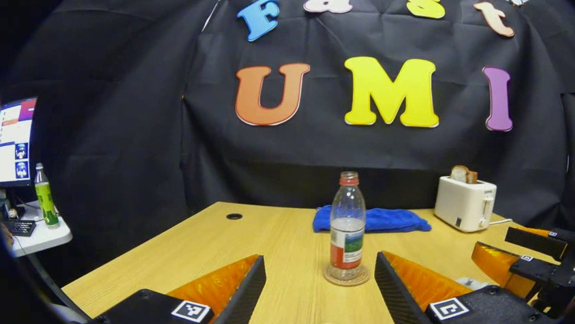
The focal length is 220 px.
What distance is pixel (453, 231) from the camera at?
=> 46.1 cm or so.
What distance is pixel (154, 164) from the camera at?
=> 75.2 cm or so.
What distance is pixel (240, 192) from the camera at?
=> 87.2 cm or so.
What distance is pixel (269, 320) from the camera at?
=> 23.5 cm or so.
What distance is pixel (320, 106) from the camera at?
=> 78.4 cm or so.
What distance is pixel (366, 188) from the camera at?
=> 73.5 cm or so.
